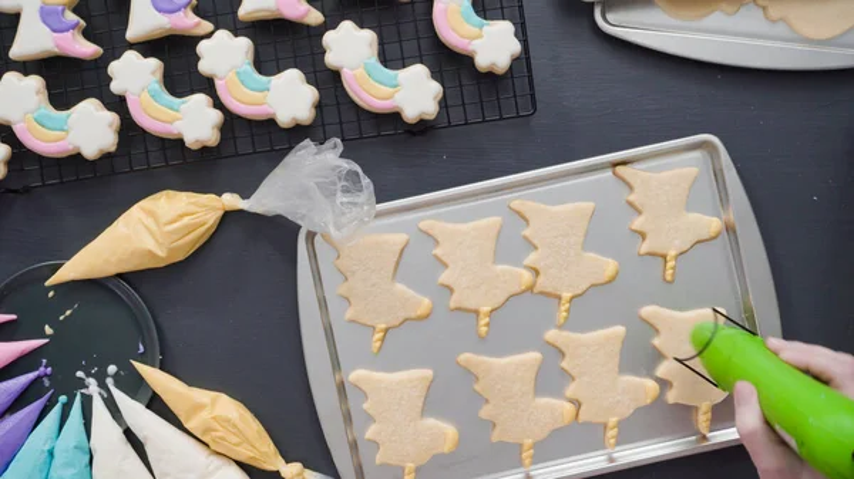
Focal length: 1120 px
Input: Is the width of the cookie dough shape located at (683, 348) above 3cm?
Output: yes
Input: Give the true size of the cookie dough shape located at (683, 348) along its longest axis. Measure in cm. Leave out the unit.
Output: 11
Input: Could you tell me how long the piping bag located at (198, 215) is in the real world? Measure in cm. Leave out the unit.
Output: 28
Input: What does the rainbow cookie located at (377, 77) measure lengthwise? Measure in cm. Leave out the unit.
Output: 11
